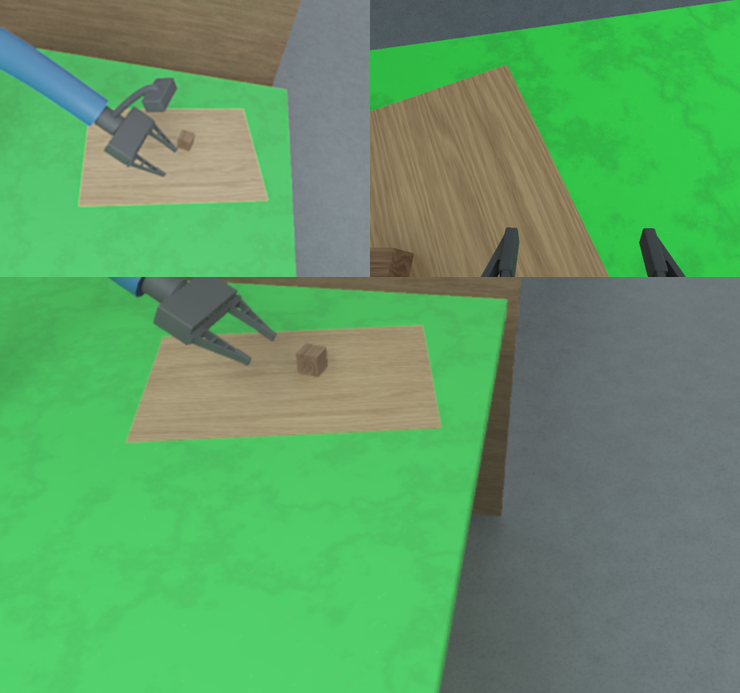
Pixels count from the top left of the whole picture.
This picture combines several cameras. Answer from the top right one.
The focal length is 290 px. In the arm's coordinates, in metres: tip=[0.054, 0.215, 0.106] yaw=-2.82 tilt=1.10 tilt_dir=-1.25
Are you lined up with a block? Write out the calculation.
Block: pixel (376, 272)
Where the gripper would land if lowered vertically: (571, 259)
Offset right in the image ≈ -0.136 m
Offset up in the image ≈ -0.012 m
Image right, in the arm's axes = (cos(yaw), sin(yaw)) = (cos(-2.82), sin(-2.82)) = (-0.949, -0.316)
Image up, in the arm's axes = (-sin(yaw), cos(yaw)) = (0.316, -0.949)
Move = offset right × image right + offset up × image up = -0.136 × (-0.949, -0.316) + (-0.012) × (0.316, -0.949) = (0.125, 0.054) m
New position = tip + move = (0.054, 0.215) + (0.125, 0.054) = (0.179, 0.269) m
Length of the move = √(0.125² + 0.054²) = 0.136 m
Lined up (within 0.02 m)? 0.136 ≥ 0.02, so no
